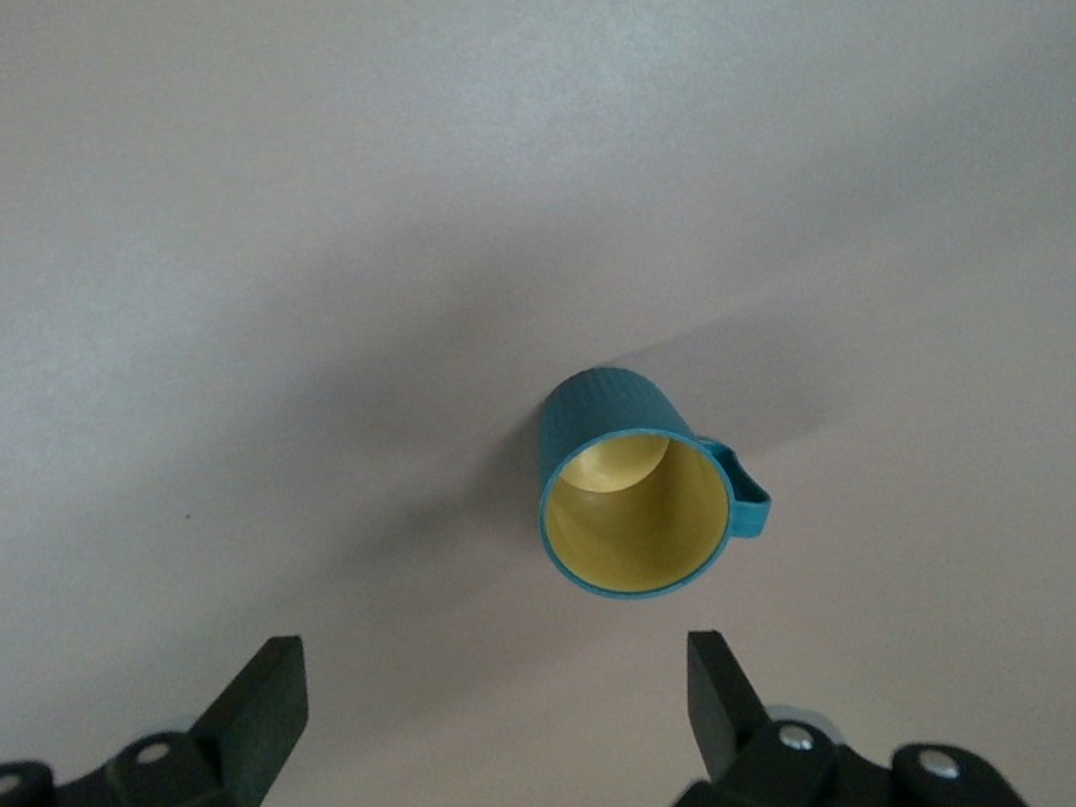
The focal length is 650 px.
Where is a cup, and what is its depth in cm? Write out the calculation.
Position in the image: (644, 496)
Edges: (552, 396), (699, 575)
Size in the image = sqrt((699 - 552)**2 + (575 - 396)**2) = 232 px
Physical size ~ 11.5 cm
Distance = focal length * physical size / size in the image = 650 * 11.5 / 232 = 32.2 cm
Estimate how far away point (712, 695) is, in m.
0.126
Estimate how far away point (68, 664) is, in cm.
40.2
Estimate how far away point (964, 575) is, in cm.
41.0
